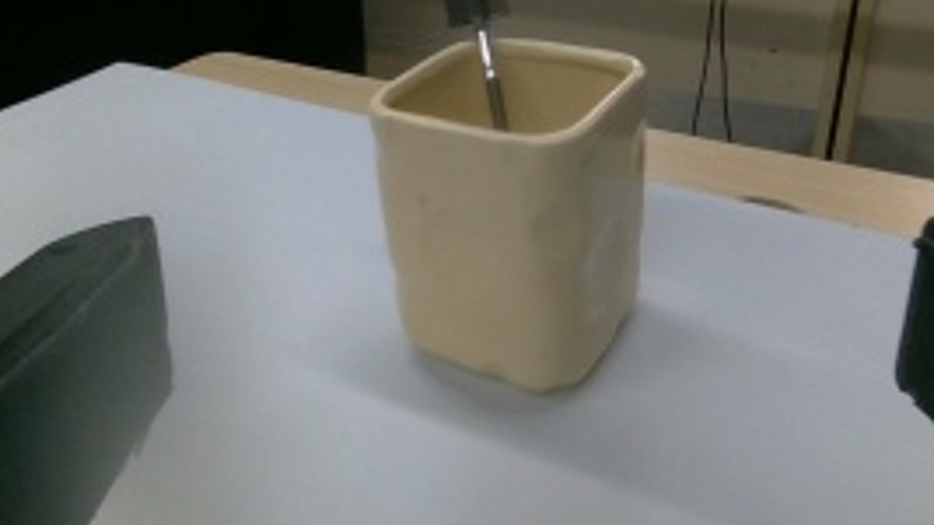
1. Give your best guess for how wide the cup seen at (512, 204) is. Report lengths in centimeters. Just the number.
9.7
